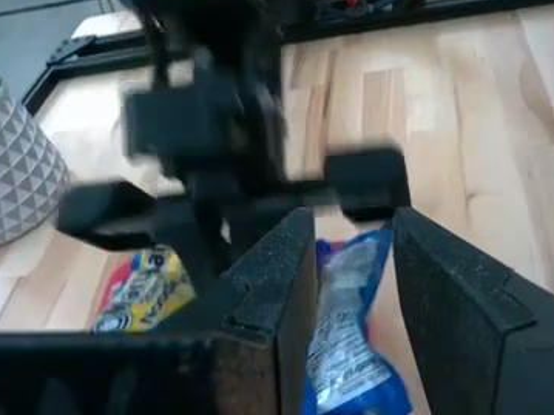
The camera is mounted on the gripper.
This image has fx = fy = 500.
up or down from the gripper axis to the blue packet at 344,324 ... down
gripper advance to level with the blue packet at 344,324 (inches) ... 4
